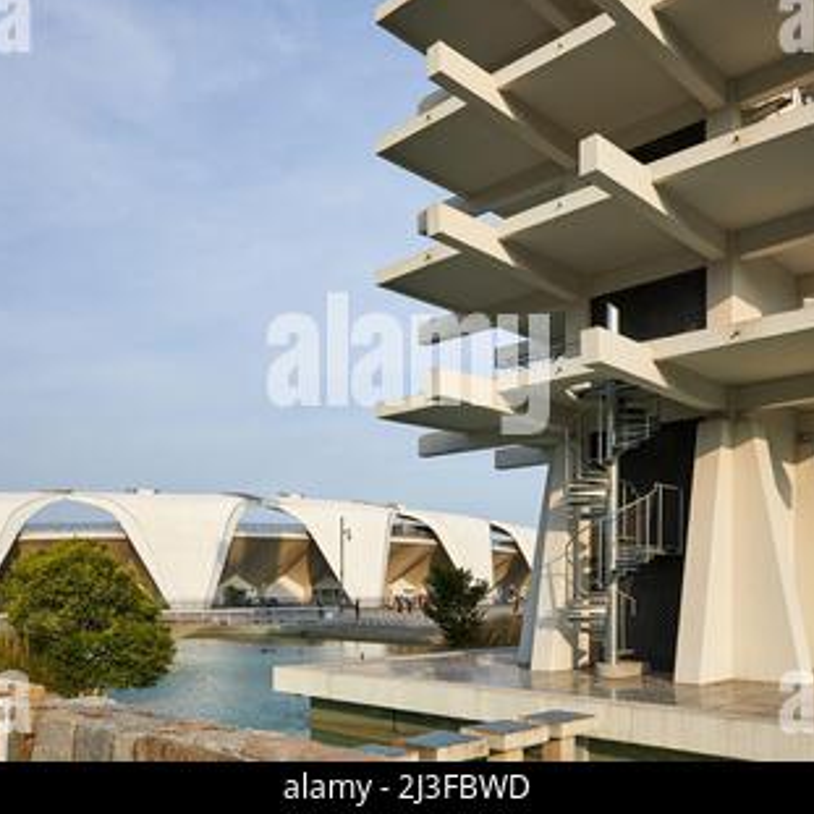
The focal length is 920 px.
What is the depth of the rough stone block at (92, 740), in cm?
636.7
